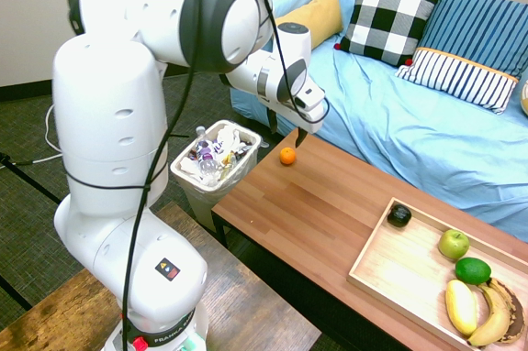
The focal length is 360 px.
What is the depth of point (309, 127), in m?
0.933
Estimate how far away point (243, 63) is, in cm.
79.3
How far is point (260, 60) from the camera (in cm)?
78.8
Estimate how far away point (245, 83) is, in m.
0.805
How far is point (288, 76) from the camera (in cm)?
76.9
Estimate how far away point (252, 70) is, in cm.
78.6
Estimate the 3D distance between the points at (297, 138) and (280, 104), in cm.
11.0
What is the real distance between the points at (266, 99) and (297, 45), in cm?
23.9
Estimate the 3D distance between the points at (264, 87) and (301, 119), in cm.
19.1
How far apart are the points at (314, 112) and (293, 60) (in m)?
0.163
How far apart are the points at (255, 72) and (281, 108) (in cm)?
21.3
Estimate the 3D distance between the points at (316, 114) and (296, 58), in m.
0.168
